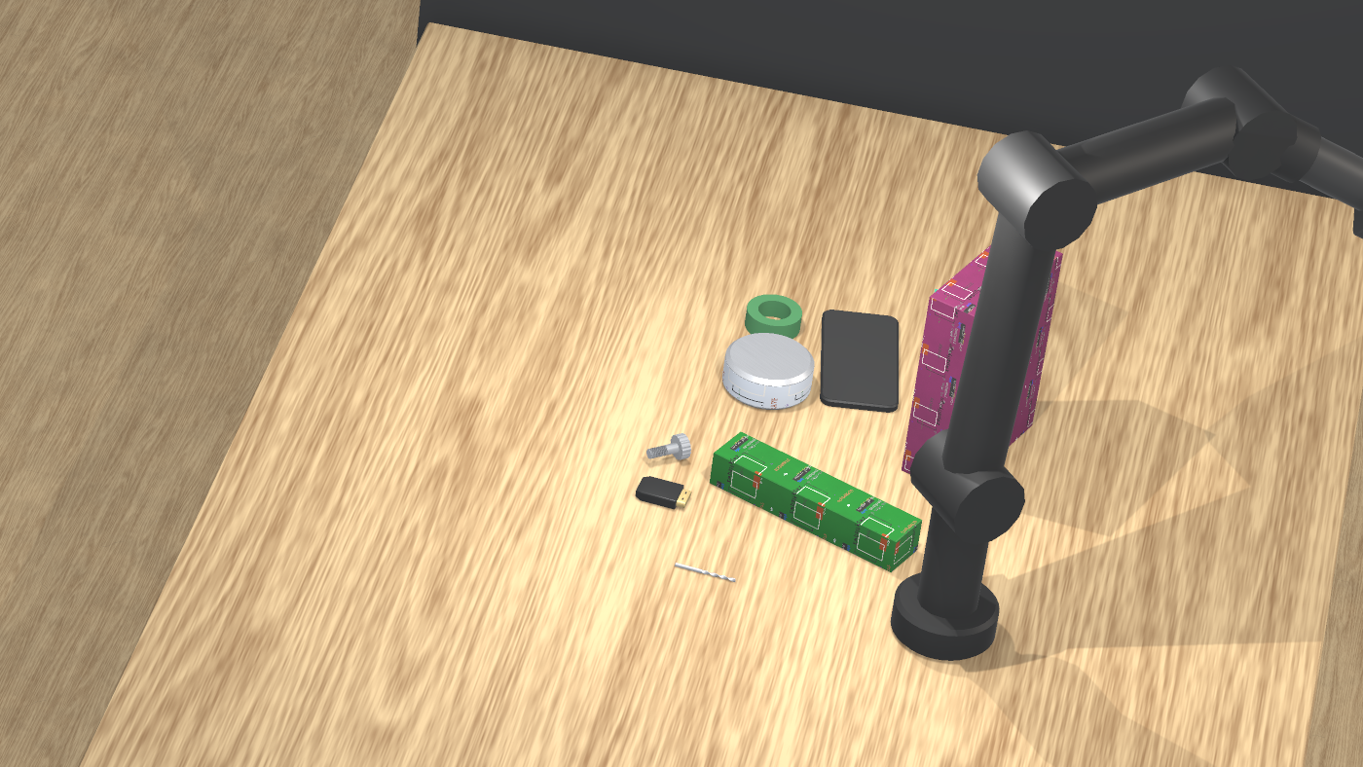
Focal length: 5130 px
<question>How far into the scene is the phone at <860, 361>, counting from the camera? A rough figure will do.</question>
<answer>492 cm.</answer>
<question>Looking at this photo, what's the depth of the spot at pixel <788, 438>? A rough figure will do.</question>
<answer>481 cm.</answer>
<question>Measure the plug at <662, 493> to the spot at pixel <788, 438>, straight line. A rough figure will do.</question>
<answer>17 cm.</answer>
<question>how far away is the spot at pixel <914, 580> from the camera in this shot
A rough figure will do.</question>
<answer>460 cm.</answer>
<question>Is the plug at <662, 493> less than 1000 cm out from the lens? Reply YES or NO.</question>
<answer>YES.</answer>
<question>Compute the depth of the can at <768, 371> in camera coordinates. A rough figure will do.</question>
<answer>484 cm.</answer>
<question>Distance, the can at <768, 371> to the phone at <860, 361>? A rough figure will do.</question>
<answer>12 cm.</answer>
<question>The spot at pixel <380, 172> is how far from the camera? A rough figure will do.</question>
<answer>511 cm.</answer>
